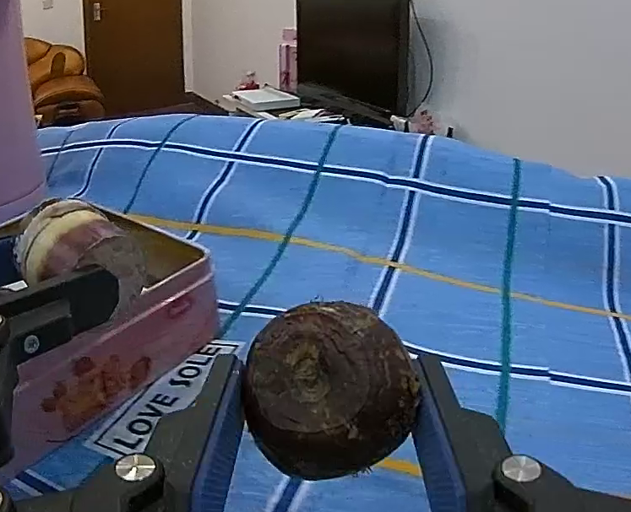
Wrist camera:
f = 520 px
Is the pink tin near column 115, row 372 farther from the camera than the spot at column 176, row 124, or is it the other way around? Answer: The spot at column 176, row 124
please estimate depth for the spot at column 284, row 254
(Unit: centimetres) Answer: 35.3 centimetres
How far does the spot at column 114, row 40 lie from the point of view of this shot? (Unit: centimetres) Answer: 384.7 centimetres
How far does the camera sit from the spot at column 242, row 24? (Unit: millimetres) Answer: 3108 millimetres
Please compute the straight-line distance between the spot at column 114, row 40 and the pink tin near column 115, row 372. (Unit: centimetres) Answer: 436.8 centimetres
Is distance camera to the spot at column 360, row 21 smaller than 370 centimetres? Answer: Yep
